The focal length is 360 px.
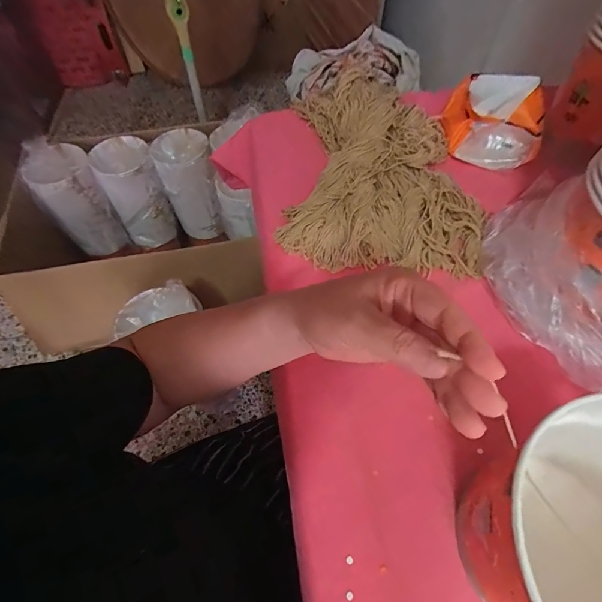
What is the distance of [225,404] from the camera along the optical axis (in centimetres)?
109.8

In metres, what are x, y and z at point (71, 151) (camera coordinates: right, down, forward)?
(-0.632, -0.410, 0.986)

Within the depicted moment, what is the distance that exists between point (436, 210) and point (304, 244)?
6.21 inches

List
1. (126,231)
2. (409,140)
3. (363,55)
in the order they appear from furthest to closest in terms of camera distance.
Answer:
(126,231)
(363,55)
(409,140)

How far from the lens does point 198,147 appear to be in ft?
3.447

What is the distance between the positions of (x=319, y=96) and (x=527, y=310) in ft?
1.452

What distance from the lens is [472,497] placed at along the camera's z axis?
0.966ft

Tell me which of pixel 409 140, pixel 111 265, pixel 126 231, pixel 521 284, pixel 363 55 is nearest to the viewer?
pixel 521 284

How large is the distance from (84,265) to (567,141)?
93.8 cm

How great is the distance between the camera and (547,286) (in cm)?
34.4

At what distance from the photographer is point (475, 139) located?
0.510 meters

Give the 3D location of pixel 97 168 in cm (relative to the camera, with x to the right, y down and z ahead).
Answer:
(-56.8, -37.1, 100.1)

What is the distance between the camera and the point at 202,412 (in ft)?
3.544

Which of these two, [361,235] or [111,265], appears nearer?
[361,235]

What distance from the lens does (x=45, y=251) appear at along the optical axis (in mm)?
1165

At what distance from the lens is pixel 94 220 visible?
1.104 metres

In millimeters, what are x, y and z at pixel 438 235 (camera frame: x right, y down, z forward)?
(156, -75, 410)

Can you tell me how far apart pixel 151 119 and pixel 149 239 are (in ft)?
3.983

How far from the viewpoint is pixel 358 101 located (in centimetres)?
50.7

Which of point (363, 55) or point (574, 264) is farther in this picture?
point (363, 55)

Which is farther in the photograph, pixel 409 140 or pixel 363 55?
pixel 363 55

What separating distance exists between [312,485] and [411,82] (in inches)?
43.94

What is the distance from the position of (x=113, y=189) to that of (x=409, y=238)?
933 millimetres
